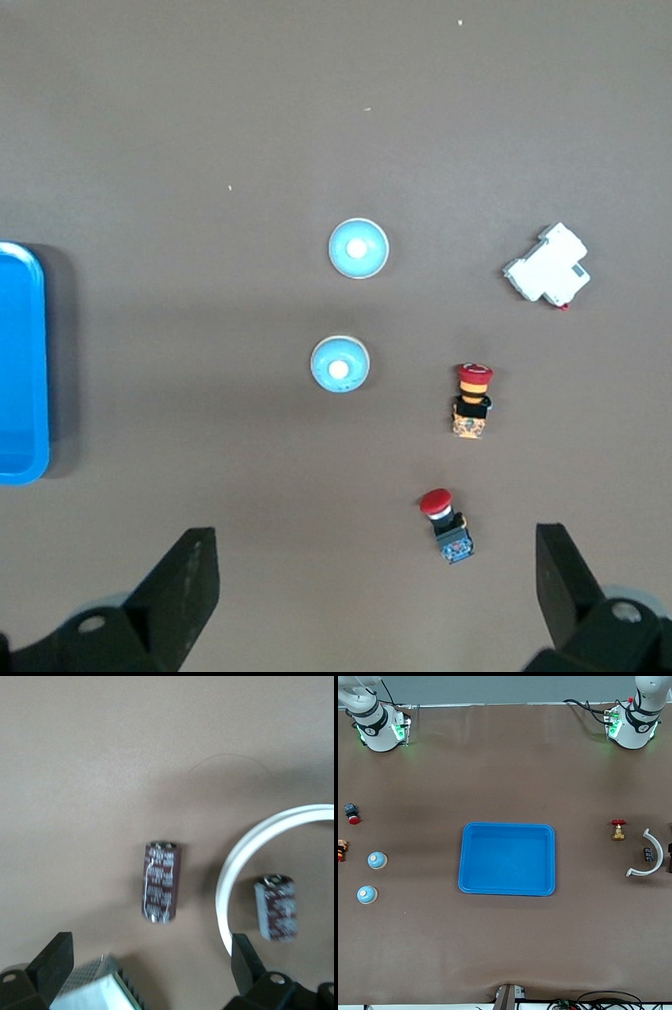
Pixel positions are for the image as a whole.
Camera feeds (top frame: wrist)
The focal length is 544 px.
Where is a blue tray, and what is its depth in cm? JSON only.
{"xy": [25, 464], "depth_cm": 59.1}
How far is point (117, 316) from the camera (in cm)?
59.2
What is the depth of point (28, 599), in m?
0.644
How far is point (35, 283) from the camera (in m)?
0.551
